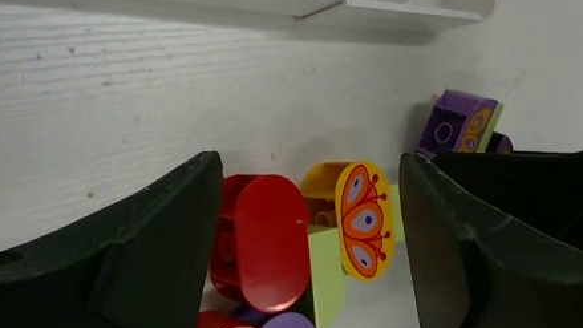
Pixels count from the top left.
(1) Is the gripper's horizontal pixel coordinate smaller or larger than the purple brick seen at (457, 124)'s, when x is measured from the left edge of the camera image? Return JSON.
Solution: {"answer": "smaller"}
(2) Which would be the incorrect pick if the instruction was 'take the one on the left in this view', the purple brick seen at (457, 124) or the red rounded brick seen at (264, 239)? Return JSON.
Solution: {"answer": "the purple brick"}
(3) If a robot used the yellow butterfly brick seen at (363, 221)'s position as its estimate of where the red rounded brick seen at (264, 239) is, which way would that estimate be off in the image, left or right? Return JSON.
Solution: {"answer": "right"}
